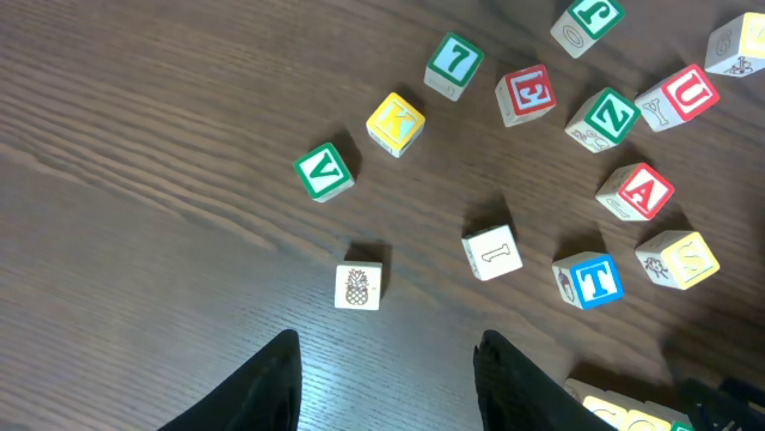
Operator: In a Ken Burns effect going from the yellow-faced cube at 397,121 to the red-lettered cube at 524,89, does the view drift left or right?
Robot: right
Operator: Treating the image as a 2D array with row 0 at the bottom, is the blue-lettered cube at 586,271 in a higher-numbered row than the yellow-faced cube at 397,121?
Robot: no
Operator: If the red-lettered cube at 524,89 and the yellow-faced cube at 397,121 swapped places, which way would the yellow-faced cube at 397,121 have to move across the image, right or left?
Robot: right
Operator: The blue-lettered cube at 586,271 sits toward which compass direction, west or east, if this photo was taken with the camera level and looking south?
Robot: west
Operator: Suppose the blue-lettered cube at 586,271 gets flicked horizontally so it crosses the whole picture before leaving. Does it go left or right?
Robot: left
